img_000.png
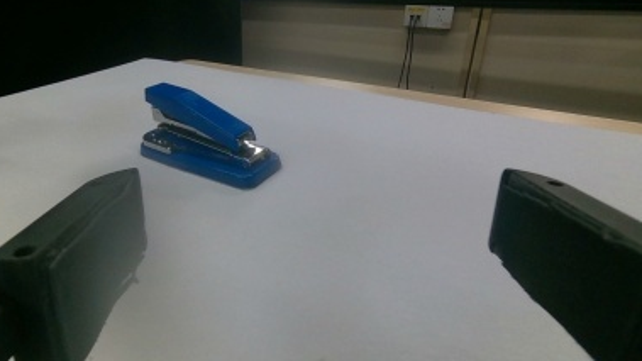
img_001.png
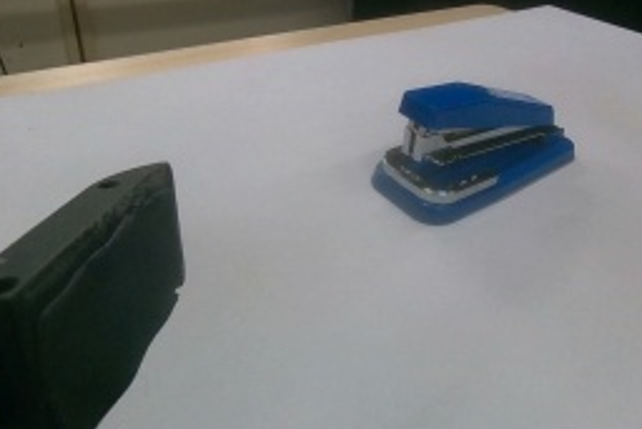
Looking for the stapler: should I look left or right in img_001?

Right.

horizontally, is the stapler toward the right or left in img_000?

Left.

